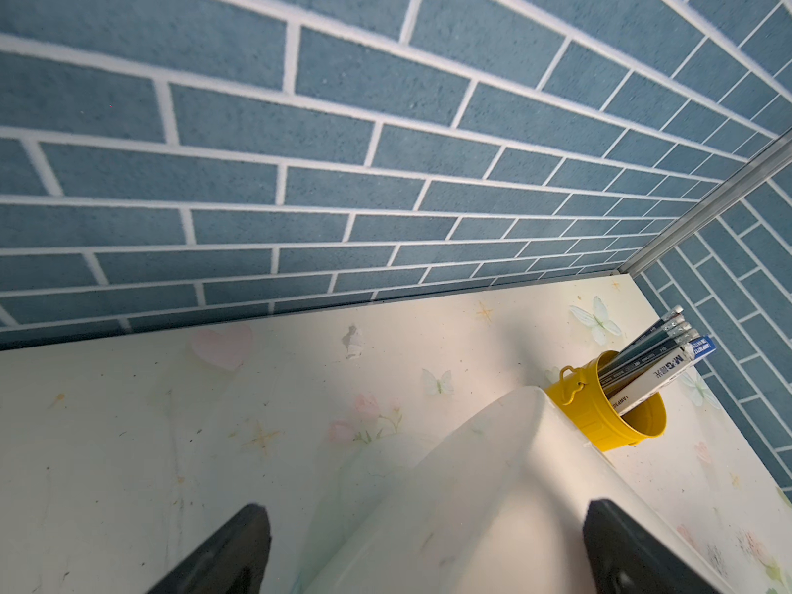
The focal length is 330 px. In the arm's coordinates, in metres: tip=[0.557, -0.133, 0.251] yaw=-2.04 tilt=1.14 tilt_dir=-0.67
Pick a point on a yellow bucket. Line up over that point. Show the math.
Yellow bucket: at (578, 397)
Spot straight below the gripper: (310, 551)
Error right in the image ≈ 0.248 m
Error up in the image ≈ 0.134 m
Image right, in the arm's axes = (cos(yaw), sin(yaw)) = (cos(-2.04), sin(-2.04)) = (-0.452, -0.892)
Image up, in the arm's axes = (-sin(yaw), cos(yaw)) = (0.892, -0.452)
Move = error right * image right + error up * image up = 0.248 * (-0.452, -0.892) + 0.134 * (0.892, -0.452) = (0.007, -0.282) m
New position = tip + move = (0.557, -0.133) + (0.007, -0.282) = (0.564, -0.415) m
Length of the move = sqrt(0.007^2 + (-0.282)^2) = 0.282 m
Lined up before the move (within 0.02 m)? 0.282 >= 0.02, so no
